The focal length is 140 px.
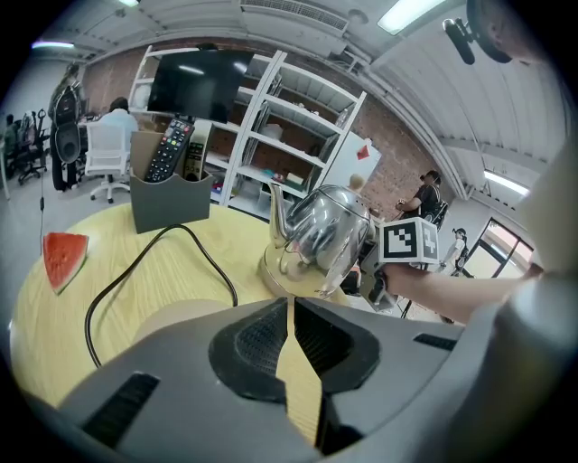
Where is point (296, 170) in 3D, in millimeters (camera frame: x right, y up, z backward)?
(96, 951, -2006)

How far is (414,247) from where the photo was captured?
0.474ft

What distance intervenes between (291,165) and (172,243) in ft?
6.768

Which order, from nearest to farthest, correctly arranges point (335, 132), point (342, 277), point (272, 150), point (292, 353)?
point (292, 353) → point (342, 277) → point (335, 132) → point (272, 150)

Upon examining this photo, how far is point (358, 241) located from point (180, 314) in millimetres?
246

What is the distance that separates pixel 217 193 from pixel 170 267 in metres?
1.681

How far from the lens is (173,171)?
0.633 ft

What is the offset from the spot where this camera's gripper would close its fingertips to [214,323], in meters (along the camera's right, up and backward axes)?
(-0.054, -0.002, 0.043)

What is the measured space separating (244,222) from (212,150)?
2166 millimetres

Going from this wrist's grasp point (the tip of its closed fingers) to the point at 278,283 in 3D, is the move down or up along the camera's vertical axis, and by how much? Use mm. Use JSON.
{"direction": "down", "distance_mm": 29}

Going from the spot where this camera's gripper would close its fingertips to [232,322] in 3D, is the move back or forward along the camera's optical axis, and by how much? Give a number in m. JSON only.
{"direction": "back", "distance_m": 0.042}

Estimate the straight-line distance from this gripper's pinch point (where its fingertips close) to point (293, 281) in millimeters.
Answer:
92

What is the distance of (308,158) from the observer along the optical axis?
4.590ft

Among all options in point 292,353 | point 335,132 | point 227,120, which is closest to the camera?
point 292,353

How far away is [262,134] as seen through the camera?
4.955ft

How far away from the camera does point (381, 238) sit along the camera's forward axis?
192mm

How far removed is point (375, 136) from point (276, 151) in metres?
1.648

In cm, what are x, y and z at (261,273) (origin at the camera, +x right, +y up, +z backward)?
(-5.3, -7.7, -24.3)

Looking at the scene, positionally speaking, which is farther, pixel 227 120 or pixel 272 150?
pixel 272 150

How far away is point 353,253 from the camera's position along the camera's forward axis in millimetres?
190

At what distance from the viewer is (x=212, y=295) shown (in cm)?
16.9

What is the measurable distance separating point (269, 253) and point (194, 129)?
0.267 meters

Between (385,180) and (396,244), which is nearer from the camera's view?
(396,244)

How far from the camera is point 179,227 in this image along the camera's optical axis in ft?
0.658

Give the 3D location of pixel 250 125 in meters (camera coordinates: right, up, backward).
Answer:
(-0.416, 1.113, -1.184)

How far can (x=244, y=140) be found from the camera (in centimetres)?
125.4
